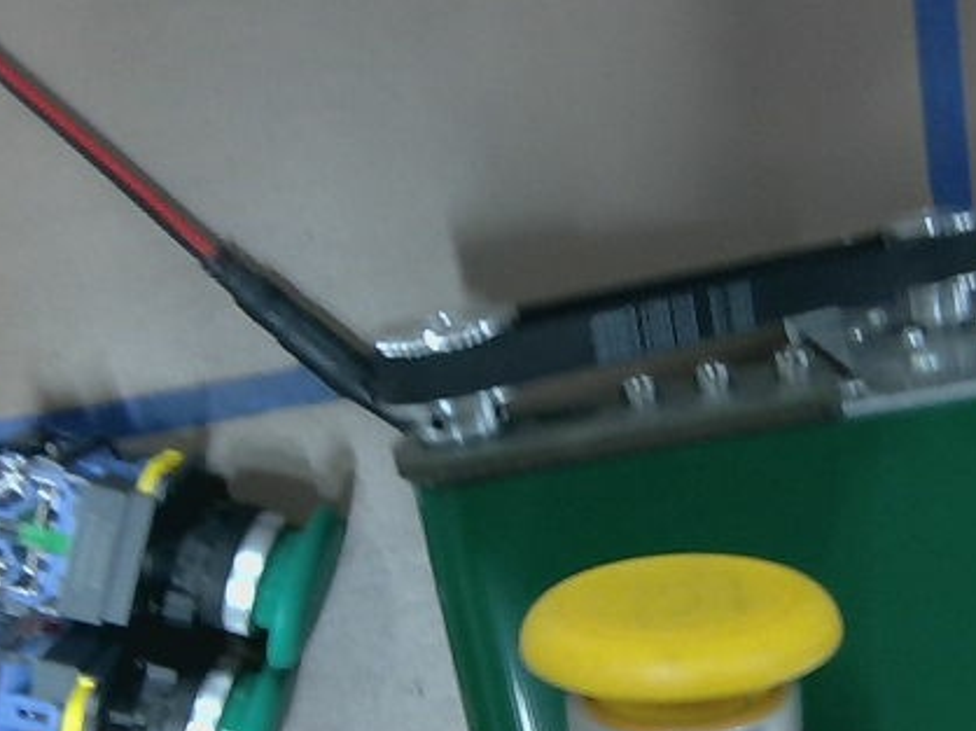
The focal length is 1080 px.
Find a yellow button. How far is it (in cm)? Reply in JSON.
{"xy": [657, 627], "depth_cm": 14.1}
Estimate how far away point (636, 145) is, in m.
0.250
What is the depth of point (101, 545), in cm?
24.0
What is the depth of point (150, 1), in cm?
23.5
